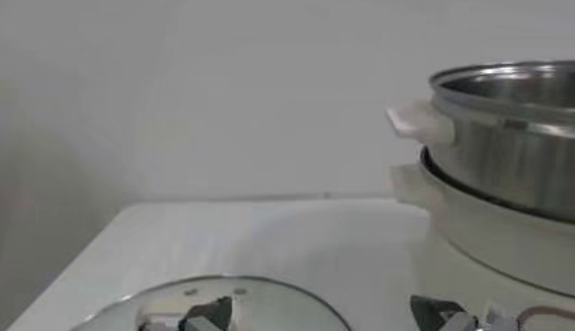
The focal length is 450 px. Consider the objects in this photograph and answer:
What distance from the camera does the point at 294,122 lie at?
0.698 metres

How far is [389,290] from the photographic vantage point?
47.5 cm

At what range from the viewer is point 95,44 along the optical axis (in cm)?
67.5

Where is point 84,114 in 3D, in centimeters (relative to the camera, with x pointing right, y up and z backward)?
(-31.6, 7.8, -71.0)

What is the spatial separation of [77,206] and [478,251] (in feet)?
2.158

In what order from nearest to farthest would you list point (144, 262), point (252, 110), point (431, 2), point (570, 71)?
point (570, 71), point (144, 262), point (431, 2), point (252, 110)

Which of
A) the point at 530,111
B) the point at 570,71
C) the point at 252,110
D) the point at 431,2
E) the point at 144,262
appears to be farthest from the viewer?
the point at 252,110

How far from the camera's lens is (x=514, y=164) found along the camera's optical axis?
0.985 feet

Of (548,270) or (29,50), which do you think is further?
(29,50)

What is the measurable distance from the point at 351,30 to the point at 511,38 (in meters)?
0.227

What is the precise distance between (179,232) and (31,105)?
1.041 feet

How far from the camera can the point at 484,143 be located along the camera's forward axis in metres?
0.318

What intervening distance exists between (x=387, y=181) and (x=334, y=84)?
0.577 feet

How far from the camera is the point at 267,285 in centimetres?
48.8

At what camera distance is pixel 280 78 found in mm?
678

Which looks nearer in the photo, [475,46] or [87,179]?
[475,46]

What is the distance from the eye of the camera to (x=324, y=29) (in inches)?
25.67

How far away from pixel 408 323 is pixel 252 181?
1.241 feet

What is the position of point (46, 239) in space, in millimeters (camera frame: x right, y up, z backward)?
(-425, -131, -785)

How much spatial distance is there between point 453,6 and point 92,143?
0.579 metres

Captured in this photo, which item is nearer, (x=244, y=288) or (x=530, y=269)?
(x=530, y=269)

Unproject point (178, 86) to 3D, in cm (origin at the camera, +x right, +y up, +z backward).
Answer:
(-16.4, 11.8, -69.0)

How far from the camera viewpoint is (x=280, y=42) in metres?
0.662
